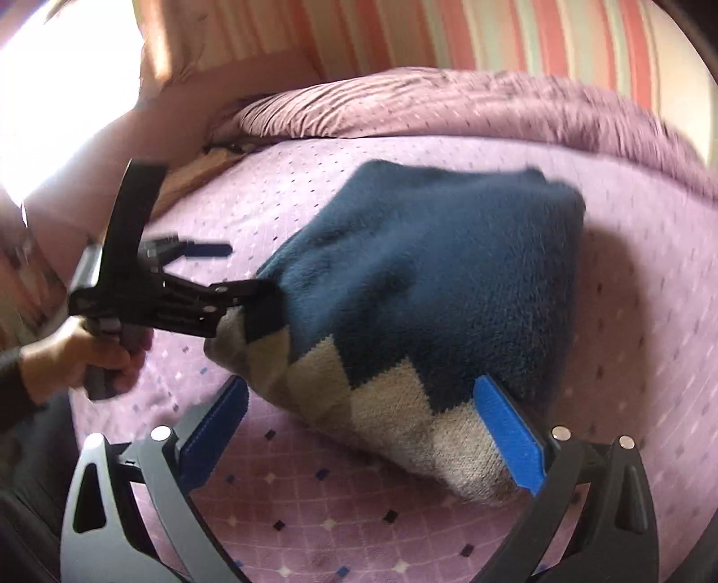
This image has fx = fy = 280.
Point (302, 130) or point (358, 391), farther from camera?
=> point (302, 130)
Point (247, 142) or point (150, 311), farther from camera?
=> point (247, 142)
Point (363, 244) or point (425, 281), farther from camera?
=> point (363, 244)
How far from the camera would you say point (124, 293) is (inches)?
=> 5.4
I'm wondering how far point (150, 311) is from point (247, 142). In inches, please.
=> 47.0
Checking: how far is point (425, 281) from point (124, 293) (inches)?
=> 7.9
